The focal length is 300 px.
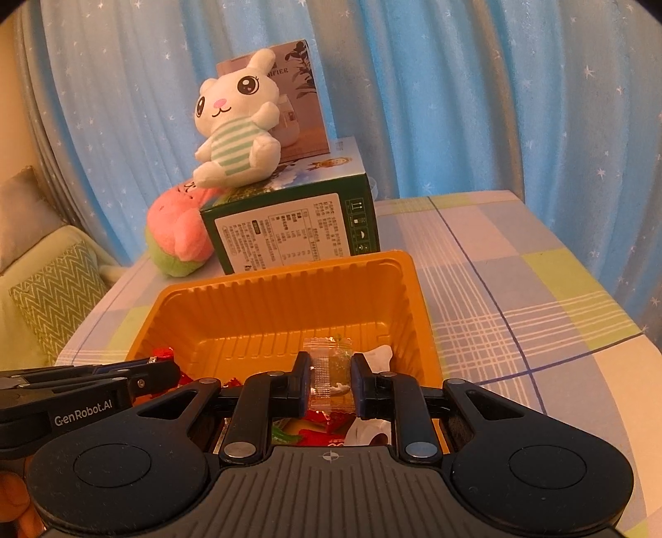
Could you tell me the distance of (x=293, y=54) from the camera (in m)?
0.343

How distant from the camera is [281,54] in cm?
34.1

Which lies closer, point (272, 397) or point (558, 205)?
point (272, 397)

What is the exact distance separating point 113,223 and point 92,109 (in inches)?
19.84

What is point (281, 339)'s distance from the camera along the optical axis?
1.042 ft

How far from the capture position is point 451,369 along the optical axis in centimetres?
25.2

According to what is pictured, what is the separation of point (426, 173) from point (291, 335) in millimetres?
501

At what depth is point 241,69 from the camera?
317mm

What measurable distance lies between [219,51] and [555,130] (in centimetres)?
77.2

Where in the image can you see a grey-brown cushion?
[25,211]

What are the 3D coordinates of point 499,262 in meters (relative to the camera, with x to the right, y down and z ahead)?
(0.215, -0.030, 0.350)

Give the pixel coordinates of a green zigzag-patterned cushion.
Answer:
(54, 298)

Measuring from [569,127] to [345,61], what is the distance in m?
0.473

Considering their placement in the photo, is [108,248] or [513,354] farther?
[108,248]

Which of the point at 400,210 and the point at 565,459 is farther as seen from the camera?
the point at 400,210

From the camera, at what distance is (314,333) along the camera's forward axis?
1.033 ft

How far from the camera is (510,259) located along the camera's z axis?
34.8 cm

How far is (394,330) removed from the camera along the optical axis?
0.277 m

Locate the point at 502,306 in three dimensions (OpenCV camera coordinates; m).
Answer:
(0.183, 0.021, 0.293)
